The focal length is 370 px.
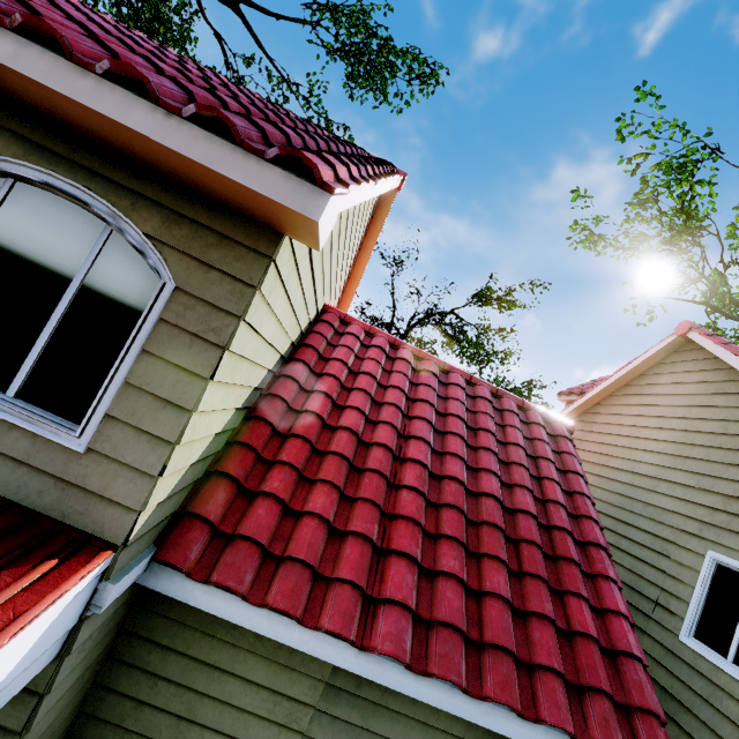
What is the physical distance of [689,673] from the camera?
5.21 m

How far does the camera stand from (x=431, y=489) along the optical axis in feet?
15.5

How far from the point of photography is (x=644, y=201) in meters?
14.8

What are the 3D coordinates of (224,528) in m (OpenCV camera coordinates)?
(-1.34, 1.47, 3.42)

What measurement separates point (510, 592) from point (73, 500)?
4.21 m

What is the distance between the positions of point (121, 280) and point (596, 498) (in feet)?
30.8

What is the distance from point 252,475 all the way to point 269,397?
1092 mm

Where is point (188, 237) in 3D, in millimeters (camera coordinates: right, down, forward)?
(-1321, -967, 2701)

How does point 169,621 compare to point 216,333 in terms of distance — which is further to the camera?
point 169,621

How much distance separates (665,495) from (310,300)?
716 centimetres

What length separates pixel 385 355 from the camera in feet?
21.2

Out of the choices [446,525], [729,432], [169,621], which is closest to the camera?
[169,621]

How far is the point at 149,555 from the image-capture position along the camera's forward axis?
297 cm

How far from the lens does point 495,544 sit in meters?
4.38

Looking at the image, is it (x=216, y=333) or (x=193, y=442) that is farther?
(x=193, y=442)

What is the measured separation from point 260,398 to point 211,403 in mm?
1814

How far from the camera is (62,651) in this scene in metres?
2.40

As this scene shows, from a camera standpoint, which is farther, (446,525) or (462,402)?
(462,402)

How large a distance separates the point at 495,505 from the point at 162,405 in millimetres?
4142

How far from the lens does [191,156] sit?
2268mm

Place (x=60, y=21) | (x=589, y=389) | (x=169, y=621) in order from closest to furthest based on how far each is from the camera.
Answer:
(x=60, y=21), (x=169, y=621), (x=589, y=389)

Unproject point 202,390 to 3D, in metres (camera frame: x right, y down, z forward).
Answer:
(-1.19, 0.15, 2.64)

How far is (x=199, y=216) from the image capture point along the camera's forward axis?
271 centimetres
